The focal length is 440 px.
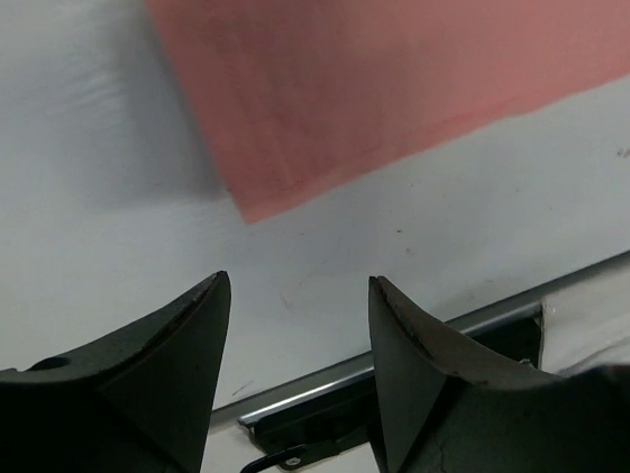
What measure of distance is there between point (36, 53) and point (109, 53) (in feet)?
0.066

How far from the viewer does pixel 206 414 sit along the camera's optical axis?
122 millimetres

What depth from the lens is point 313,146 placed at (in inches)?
6.65

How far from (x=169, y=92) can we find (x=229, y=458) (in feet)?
0.884

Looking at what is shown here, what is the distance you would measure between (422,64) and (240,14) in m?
0.066

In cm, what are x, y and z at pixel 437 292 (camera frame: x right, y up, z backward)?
(7.0, -3.2, -25.1)

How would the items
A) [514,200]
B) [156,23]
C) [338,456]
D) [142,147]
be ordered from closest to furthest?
[156,23]
[142,147]
[514,200]
[338,456]

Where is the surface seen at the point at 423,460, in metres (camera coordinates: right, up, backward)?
(0.020, -0.040, -0.079)

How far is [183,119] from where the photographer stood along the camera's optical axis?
150 millimetres

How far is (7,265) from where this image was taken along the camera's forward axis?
0.172 m

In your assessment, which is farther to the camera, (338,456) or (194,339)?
(338,456)

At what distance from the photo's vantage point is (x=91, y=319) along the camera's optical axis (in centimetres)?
20.2

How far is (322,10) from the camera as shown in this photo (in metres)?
0.137

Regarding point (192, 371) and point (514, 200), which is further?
point (514, 200)

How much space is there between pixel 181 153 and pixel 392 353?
102 mm

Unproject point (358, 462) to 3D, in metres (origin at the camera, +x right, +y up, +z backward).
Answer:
(0.039, -0.199, -0.387)

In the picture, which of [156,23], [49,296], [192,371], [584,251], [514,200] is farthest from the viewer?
[584,251]

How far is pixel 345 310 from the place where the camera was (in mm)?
242

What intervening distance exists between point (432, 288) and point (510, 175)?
0.076 meters

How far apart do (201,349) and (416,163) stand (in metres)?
0.118

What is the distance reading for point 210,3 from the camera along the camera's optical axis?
0.422ft

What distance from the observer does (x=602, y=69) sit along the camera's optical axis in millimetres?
177

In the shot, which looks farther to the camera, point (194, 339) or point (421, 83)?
point (421, 83)
